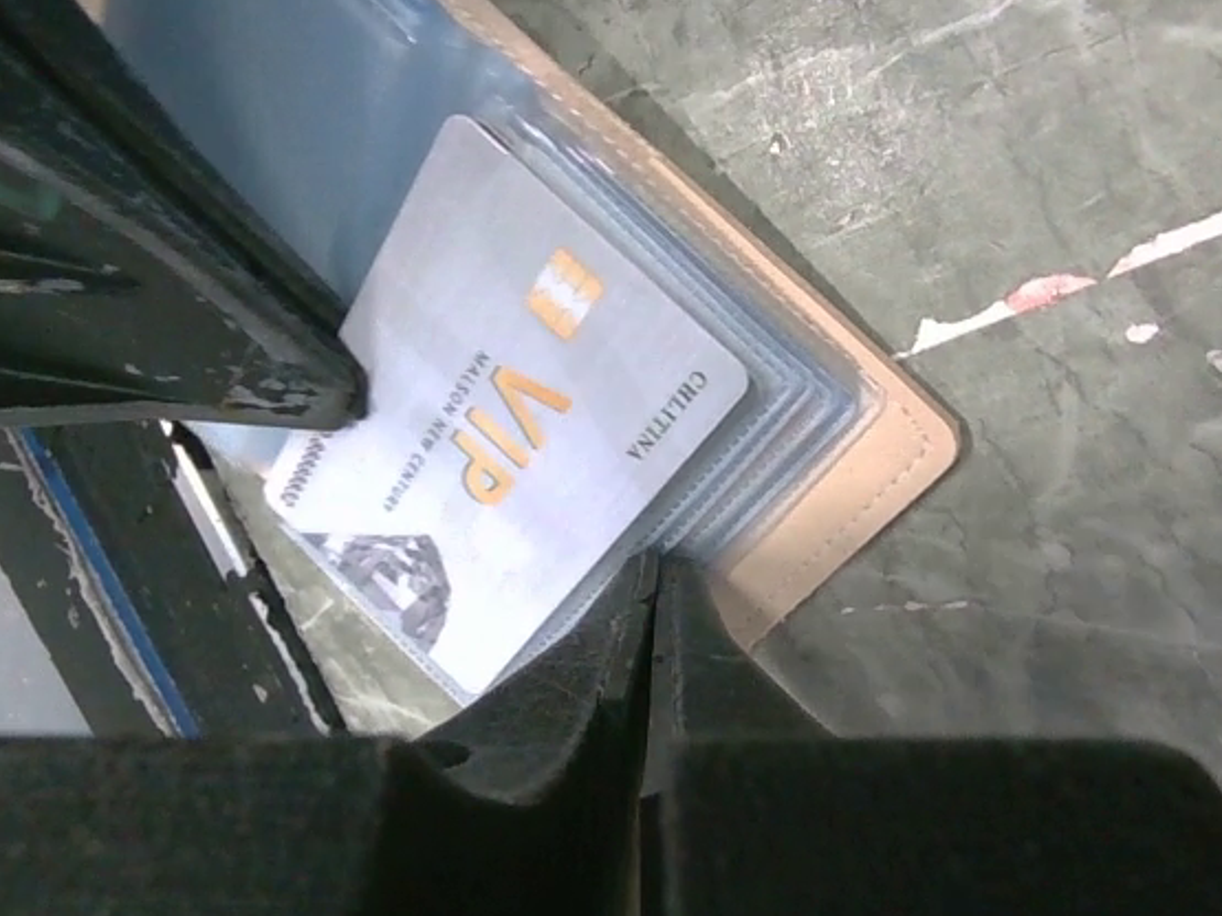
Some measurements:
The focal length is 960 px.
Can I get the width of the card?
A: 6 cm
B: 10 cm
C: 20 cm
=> A
